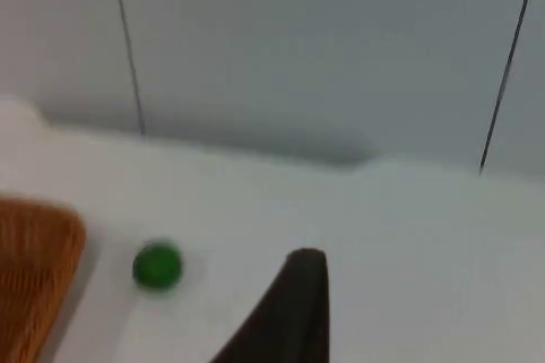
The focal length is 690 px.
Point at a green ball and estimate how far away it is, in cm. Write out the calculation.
Position in the image: (155, 265)
Edge pixels: (157, 240), (157, 291)
Apparent size = 291 - 240 = 51 px
True size ~ 4.7 cm
Depth = focal length * true size / apparent size = 690 * 4.7 / 51 = 63.6 cm
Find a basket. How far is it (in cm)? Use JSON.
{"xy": [32, 271], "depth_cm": 63.5}
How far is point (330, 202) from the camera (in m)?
0.739
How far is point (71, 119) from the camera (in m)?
0.830
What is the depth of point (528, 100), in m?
0.718
